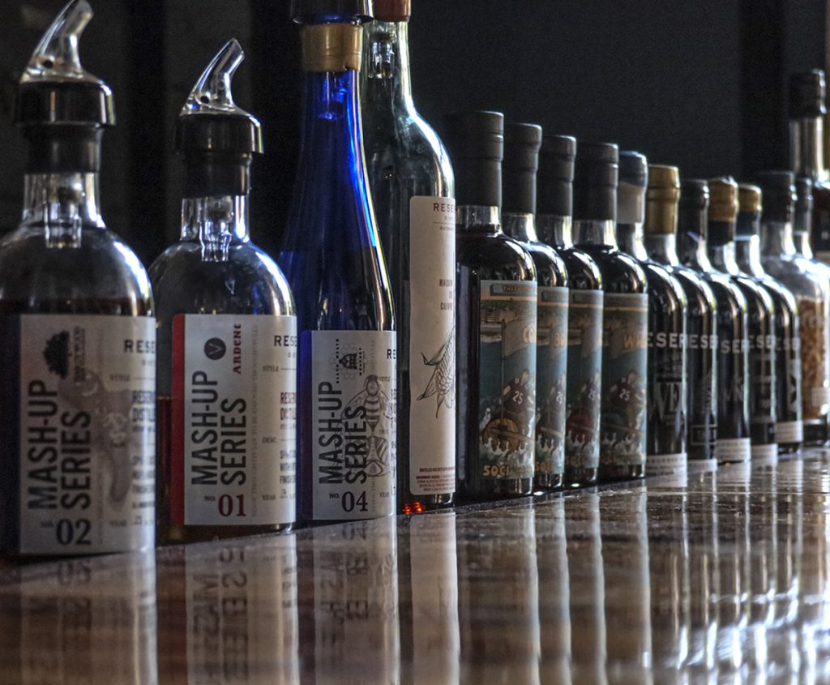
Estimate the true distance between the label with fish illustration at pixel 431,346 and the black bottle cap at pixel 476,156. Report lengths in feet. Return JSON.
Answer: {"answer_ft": 0.5}
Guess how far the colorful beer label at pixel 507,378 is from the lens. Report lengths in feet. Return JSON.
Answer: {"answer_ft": 4.3}
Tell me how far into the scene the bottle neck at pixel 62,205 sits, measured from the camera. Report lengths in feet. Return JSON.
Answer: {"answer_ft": 3.4}
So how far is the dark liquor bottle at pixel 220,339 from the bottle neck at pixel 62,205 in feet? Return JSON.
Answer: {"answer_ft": 0.3}
